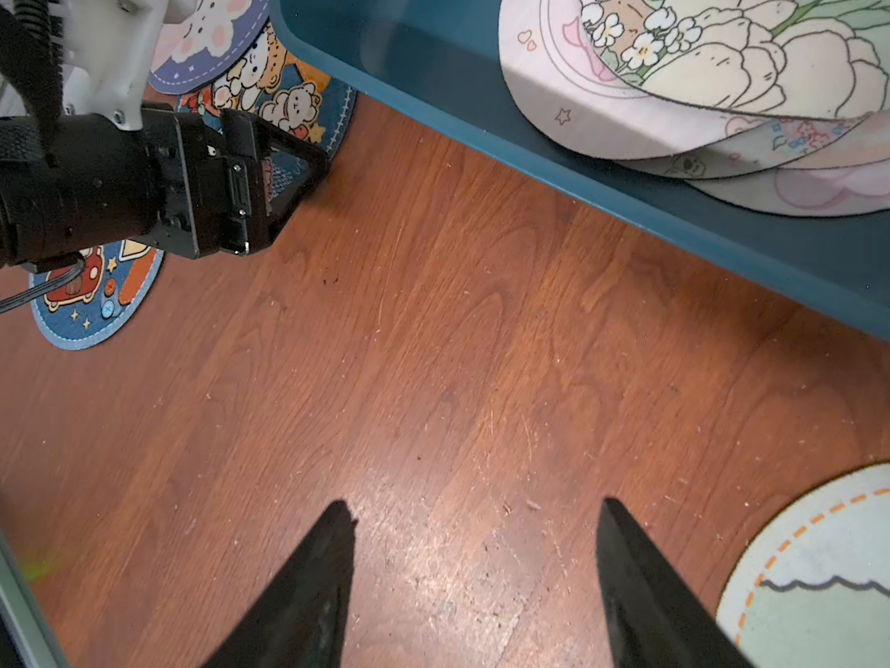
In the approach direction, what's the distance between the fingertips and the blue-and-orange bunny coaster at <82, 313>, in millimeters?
244

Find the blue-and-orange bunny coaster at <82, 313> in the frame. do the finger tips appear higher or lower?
lower

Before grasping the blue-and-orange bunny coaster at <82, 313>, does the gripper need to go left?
yes

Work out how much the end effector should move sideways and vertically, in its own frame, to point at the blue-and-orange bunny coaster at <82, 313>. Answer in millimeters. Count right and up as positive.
[-323, -100]

